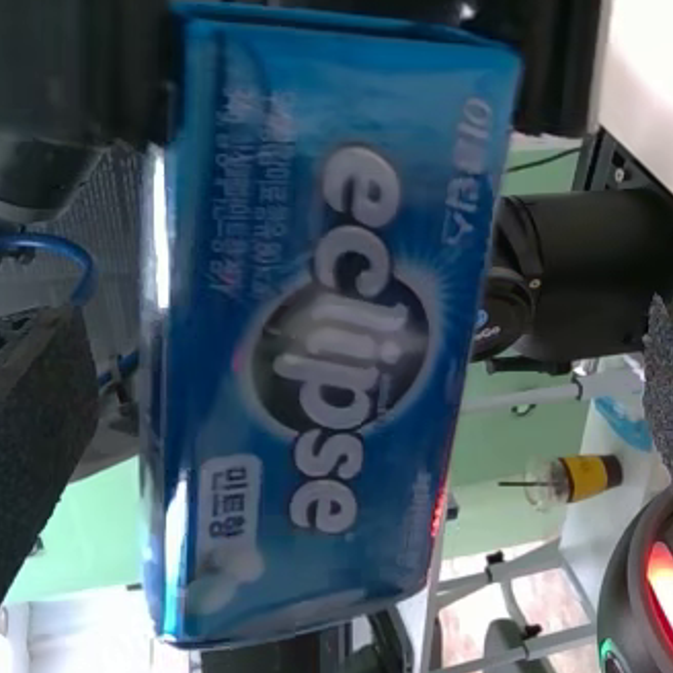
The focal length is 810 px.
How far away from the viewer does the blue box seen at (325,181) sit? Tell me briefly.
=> From the viewpoint of this photo, the blue box seen at (325,181) is 94 mm away.
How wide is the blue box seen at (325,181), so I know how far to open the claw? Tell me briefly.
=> Edge to edge, the blue box seen at (325,181) spans 42 mm.
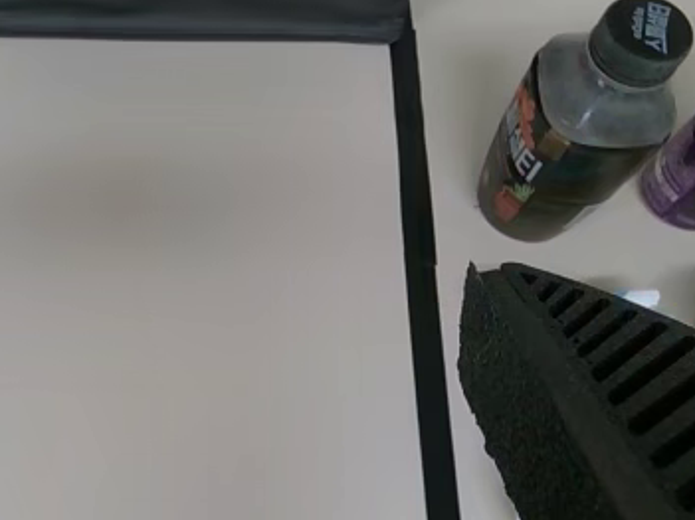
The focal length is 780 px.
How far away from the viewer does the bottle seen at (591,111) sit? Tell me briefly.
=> From the viewpoint of this photo, the bottle seen at (591,111) is 371 mm away.
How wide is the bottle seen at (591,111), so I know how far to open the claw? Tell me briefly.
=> Edge to edge, the bottle seen at (591,111) spans 77 mm.
